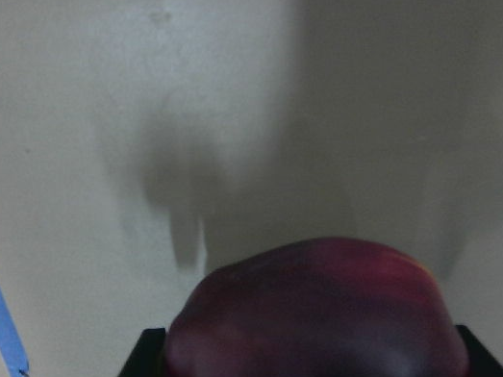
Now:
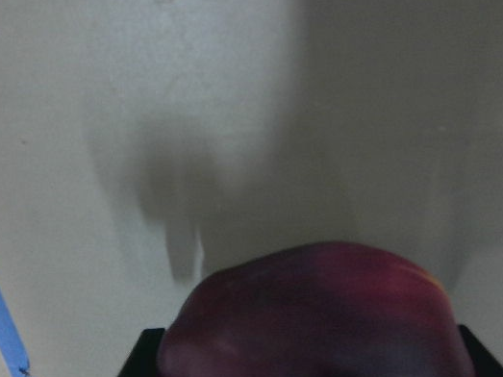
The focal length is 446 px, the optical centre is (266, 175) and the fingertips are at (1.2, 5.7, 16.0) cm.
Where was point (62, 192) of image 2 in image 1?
[63, 198]
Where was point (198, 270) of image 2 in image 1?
[201, 269]
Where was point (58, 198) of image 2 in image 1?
[60, 204]
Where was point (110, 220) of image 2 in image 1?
[111, 224]
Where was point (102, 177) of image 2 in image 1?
[103, 184]
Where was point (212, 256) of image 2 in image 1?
[214, 255]
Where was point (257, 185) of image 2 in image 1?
[250, 189]
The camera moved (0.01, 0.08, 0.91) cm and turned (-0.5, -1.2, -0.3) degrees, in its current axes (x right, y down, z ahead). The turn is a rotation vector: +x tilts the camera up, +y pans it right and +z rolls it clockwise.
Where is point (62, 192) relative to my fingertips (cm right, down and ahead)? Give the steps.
Same point in image 1: (63, 198)
Lens distortion: small
Corrected for the turn = (63, 198) rotated by (0.5, 1.2, 0.3) degrees = (74, 193)
Shift in x = 74 - 62 = 12 px
Pixels from centre = 74 - 266 = -192 px
Depth = (focal length * move right - pixels from centre * move ahead) / shift = (446 * 0.01 - (-192) * 0.91) / 12 = (4.46 - (-174.72)) / 12 = 179.18 / 12 = 14.9 cm
Right of the camera = (x - centre x) * depth / focal length = (62 - 266) * 14.9 / 446 = -6.8 cm
Down from the camera = (y - centre y) * depth / focal length = (192 - 175) * 14.9 / 446 = 0.6 cm
From the fingertips = (right, down, depth) - fingertips = (-6.8, 0.6, 14.9) - (1.2, 5.7, 16.0) = (-8.0, -5.1, -1.1) cm
Between the fingers? no
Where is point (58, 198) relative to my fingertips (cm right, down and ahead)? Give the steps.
Same point in image 1: (60, 204)
Lens distortion: small
Corrected for the turn = (60, 204) rotated by (0.5, 1.2, 0.3) degrees = (71, 199)
Shift in x = 71 - 58 = 13 px
Pixels from centre = 71 - 266 = -195 px
Depth = (focal length * move right - pixels from centre * move ahead) / shift = (446 * 0.01 - (-195) * 0.91) / 13 = (4.46 - (-177.45)) / 13 = 181.91 / 13 = 14.0 cm
Right of the camera = (x - centre x) * depth / focal length = (58 - 266) * 14.0 / 446 = -6.5 cm
Down from the camera = (y - centre y) * depth / focal length = (198 - 175) * 14.0 / 446 = 0.7 cm
From the fingertips = (right, down, depth) - fingertips = (-6.5, 0.7, 14.0) - (1.2, 5.7, 16.0) = (-7.7, -5.0, -2.0) cm
Between the fingers? no
